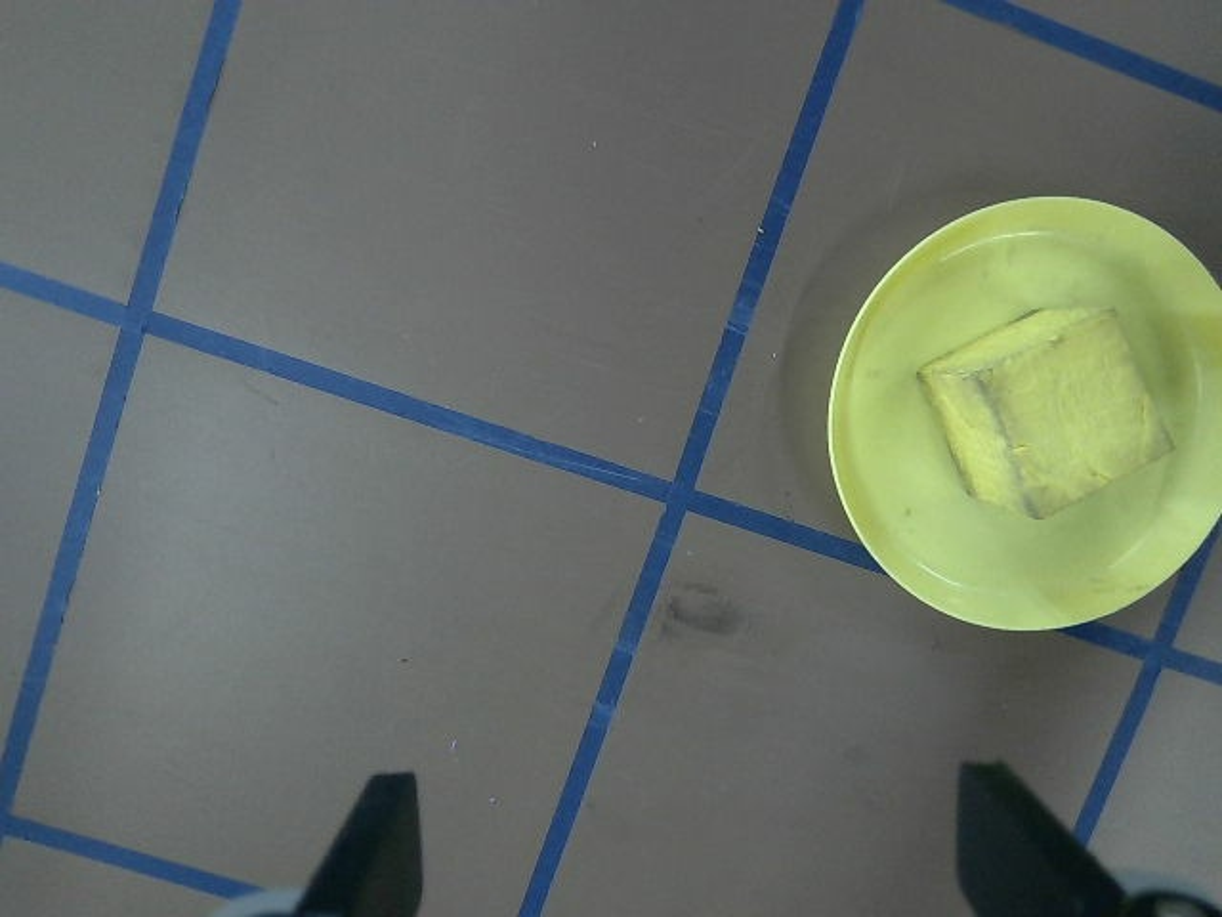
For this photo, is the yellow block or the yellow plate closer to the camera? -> the yellow block
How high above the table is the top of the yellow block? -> 61 mm
